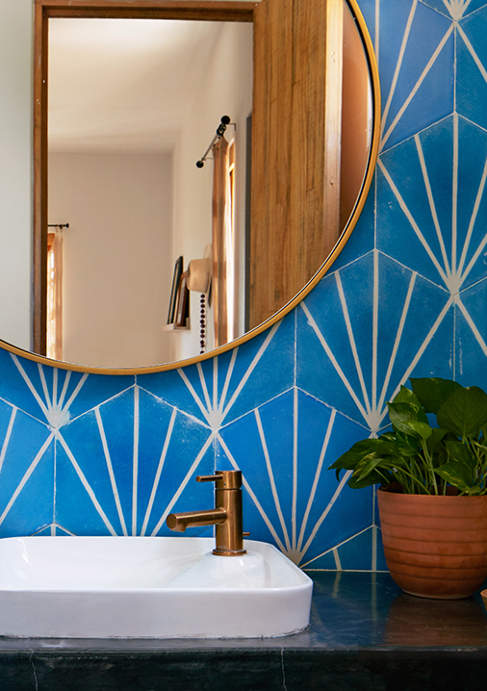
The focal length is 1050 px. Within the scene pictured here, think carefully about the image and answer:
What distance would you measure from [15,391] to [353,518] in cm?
59

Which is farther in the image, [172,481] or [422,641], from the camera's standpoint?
[172,481]

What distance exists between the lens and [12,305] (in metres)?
1.67

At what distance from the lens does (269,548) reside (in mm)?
1641

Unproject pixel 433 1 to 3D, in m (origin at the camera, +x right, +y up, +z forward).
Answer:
(0.32, 0.58, 1.75)

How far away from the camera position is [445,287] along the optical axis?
5.82 ft

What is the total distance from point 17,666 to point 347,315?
79 centimetres

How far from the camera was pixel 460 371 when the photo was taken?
1784 millimetres

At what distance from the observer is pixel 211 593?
1297 mm

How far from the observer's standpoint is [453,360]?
70.1 inches

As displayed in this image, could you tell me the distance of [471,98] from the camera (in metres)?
1.77

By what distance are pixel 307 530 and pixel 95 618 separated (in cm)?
54

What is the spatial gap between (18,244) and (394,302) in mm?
624

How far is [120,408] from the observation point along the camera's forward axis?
5.63 ft

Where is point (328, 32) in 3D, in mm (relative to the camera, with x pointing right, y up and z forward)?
(141, 514, 1700)

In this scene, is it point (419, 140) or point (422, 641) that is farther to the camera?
point (419, 140)

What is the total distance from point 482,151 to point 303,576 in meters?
0.79

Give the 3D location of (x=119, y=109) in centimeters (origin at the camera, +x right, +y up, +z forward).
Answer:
(-20, 38, 165)

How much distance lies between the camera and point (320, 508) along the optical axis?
176 cm

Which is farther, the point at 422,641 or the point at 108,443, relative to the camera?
the point at 108,443

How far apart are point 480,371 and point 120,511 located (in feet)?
2.08
